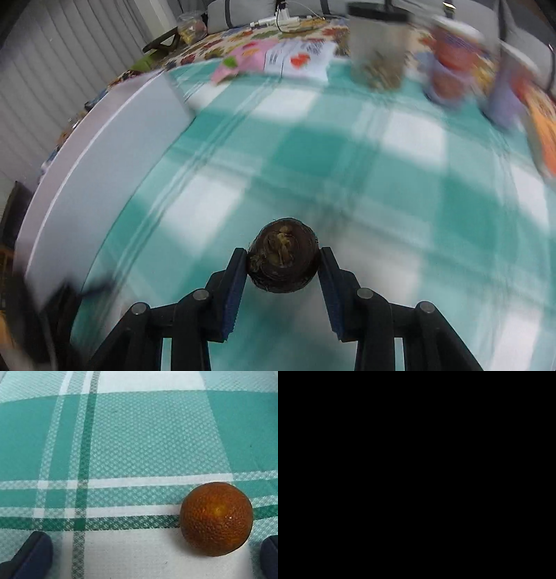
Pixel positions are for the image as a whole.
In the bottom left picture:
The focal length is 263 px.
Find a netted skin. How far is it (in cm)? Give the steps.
Position in the image: (216, 519)
Edge pixels: (182, 535), (250, 501)
Apparent size = sqrt((250 - 182)**2 + (535 - 501)**2) = 76 px
Real size ~ 3.2 cm
Distance from the camera = focal length * real size / apparent size = 263 * 3.2 / 76 = 11.1 cm
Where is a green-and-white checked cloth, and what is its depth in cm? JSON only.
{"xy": [142, 433], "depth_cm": 15.6}
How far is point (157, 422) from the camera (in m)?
0.16
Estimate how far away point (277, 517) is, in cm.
12.3
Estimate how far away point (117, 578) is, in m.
0.10
